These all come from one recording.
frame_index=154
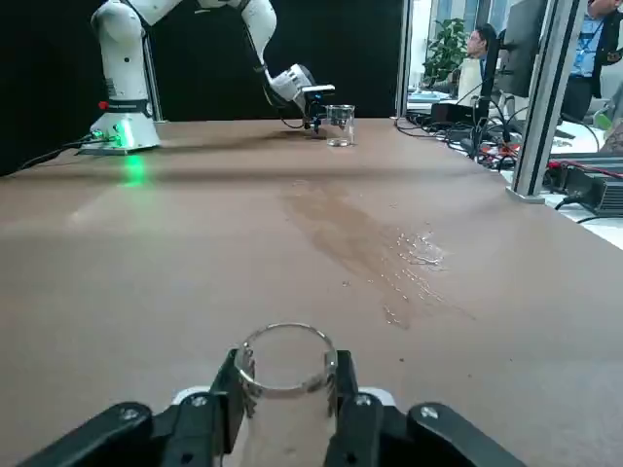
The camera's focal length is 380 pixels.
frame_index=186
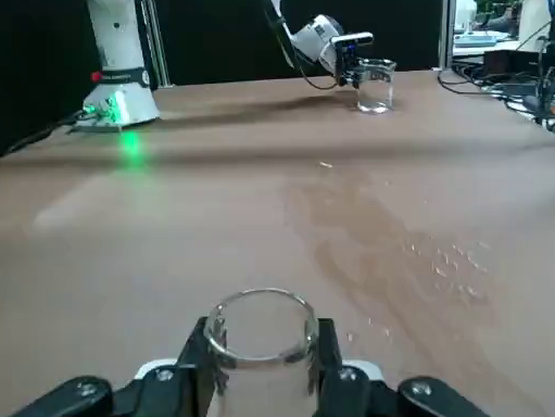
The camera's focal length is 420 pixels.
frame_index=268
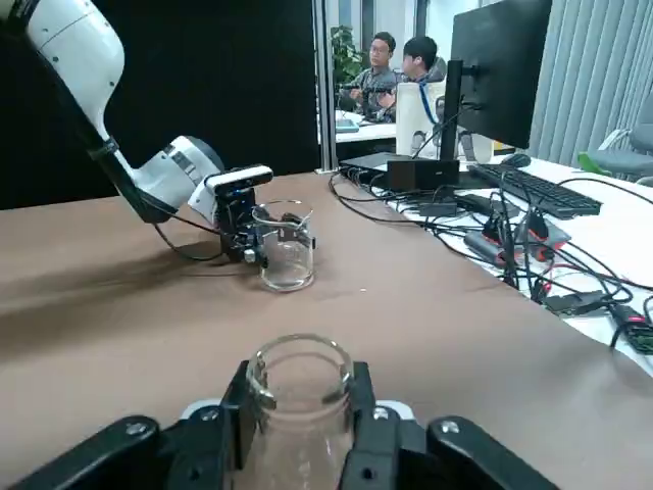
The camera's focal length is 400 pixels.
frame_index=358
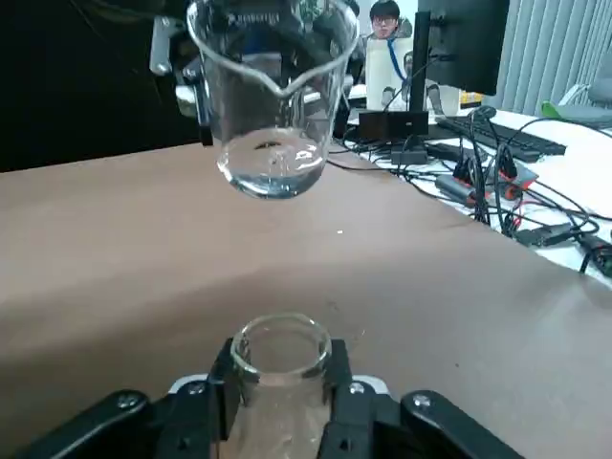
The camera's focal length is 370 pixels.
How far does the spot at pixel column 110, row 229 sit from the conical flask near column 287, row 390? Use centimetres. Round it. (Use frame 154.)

I'd say 58 cm.

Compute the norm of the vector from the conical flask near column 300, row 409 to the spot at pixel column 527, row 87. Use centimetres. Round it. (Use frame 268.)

Close to 96 cm.

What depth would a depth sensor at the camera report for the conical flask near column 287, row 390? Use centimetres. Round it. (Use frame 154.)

12 cm, roughly.

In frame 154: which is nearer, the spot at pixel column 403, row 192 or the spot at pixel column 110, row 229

The closer one is the spot at pixel column 110, row 229.

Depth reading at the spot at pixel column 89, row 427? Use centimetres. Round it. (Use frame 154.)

Roughly 10 cm from the viewpoint.

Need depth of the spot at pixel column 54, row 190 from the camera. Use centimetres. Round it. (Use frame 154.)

It's 81 cm away.

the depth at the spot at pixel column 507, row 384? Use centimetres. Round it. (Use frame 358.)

Depth: 32 cm.

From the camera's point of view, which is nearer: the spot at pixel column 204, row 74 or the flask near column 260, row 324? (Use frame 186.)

The flask near column 260, row 324, by the look of it.

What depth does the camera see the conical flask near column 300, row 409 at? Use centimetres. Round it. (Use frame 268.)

13 cm from the camera.

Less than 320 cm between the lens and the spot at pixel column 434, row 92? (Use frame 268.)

Yes.

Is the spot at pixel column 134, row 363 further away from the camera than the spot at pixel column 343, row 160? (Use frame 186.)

No.

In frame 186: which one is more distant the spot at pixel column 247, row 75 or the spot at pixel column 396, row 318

The spot at pixel column 247, row 75 is more distant.

